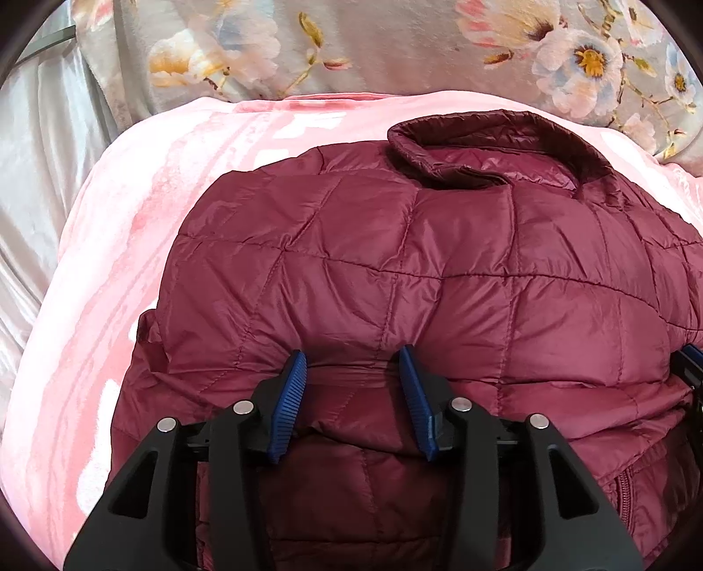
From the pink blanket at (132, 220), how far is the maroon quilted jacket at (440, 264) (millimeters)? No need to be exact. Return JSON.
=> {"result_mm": 336}
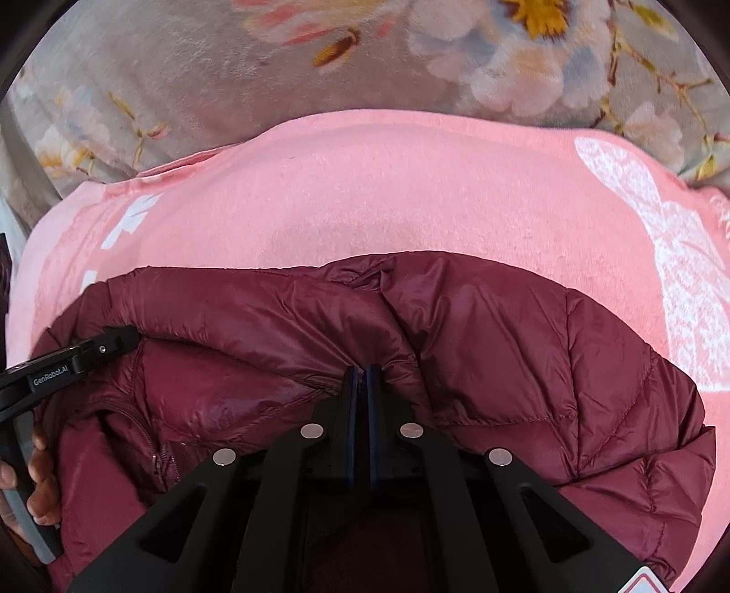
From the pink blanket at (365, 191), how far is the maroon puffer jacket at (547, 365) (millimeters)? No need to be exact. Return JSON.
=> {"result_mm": 143}
